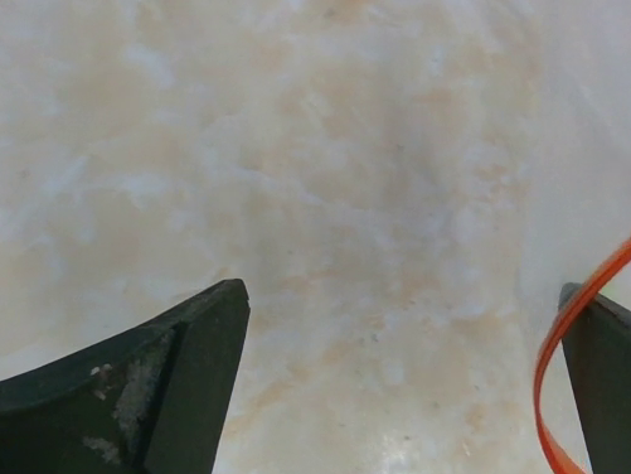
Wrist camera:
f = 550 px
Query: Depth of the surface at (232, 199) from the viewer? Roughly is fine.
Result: 11 inches
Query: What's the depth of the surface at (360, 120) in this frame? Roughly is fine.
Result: 11 inches
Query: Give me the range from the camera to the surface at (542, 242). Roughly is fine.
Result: 12 inches
